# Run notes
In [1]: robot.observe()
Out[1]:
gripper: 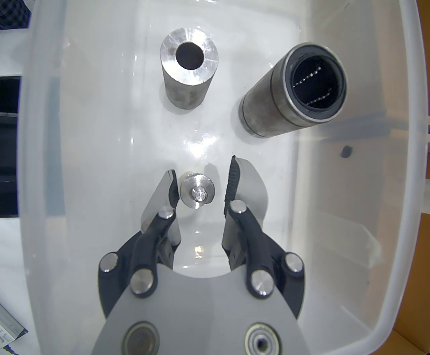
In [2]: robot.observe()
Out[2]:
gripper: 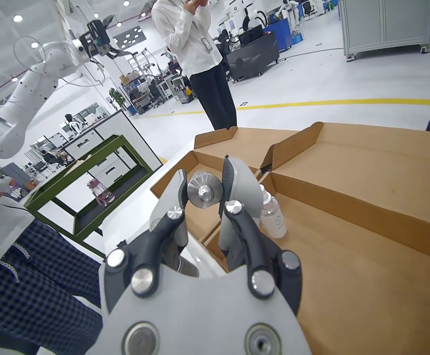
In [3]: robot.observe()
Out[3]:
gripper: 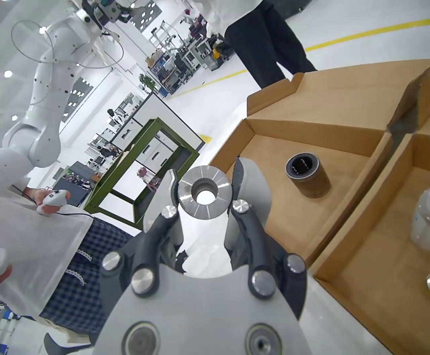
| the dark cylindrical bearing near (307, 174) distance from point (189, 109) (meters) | 3.803 |
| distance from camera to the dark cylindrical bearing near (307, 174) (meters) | 0.234 |
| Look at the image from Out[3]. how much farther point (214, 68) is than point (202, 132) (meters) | 1.607 |
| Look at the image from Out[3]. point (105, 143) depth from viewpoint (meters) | 5.291 |
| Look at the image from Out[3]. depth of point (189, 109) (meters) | 3.699 |
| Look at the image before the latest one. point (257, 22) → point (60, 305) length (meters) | 4.847 |
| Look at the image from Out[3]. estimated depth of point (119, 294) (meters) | 0.059 |
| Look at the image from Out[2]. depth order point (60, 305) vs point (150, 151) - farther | point (150, 151) |
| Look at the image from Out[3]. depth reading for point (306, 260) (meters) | 0.184 |
